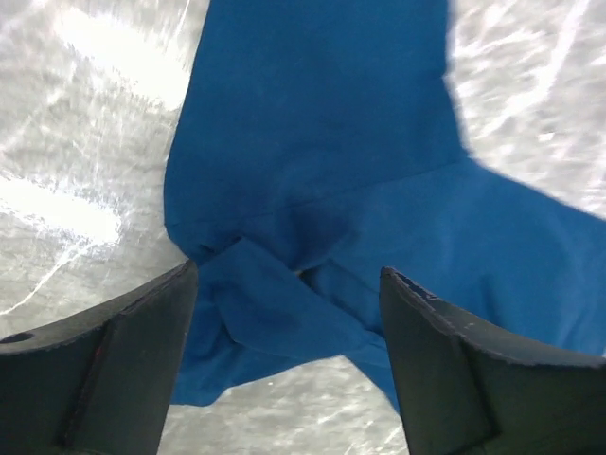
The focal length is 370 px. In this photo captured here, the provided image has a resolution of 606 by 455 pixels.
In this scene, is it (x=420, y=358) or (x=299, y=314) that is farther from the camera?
(x=299, y=314)

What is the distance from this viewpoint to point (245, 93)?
0.24 m

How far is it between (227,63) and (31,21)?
0.10 m

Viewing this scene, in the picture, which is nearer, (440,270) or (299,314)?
(299,314)

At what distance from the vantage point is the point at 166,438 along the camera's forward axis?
0.28 meters

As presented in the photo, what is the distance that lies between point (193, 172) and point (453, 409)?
0.20 m

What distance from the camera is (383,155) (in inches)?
10.89

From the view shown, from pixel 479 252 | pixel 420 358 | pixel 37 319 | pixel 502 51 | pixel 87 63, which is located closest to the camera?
pixel 420 358

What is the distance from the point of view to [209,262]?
236 millimetres

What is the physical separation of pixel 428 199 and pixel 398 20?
12.8 centimetres

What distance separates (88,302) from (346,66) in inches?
9.17

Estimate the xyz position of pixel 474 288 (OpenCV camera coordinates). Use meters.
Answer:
(0.160, 0.054, 0.340)

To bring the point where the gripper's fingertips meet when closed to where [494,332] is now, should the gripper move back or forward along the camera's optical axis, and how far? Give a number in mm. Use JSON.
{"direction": "back", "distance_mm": 64}

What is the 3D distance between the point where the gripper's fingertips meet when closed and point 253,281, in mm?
95

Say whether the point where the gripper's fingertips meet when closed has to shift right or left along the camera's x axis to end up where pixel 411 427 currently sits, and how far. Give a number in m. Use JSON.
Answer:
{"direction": "right", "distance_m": 0.038}

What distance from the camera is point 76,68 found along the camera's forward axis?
0.20 m

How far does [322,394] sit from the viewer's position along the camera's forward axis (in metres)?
0.32

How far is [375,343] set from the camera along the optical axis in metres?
0.28

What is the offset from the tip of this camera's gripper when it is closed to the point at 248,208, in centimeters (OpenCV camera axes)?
(-2.9, -3.2, 9.7)

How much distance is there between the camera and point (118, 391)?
3.44 inches

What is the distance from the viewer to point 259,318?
24.5cm

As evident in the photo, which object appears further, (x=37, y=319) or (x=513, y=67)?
(x=513, y=67)

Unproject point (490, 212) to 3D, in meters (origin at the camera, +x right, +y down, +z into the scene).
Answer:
(0.169, -0.015, 0.331)

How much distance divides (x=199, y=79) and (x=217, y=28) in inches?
1.24

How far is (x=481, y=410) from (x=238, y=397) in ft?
0.87

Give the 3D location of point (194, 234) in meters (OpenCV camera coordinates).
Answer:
(-0.069, 0.003, 0.238)

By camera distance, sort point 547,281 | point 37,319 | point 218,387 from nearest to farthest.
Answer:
point 37,319, point 218,387, point 547,281
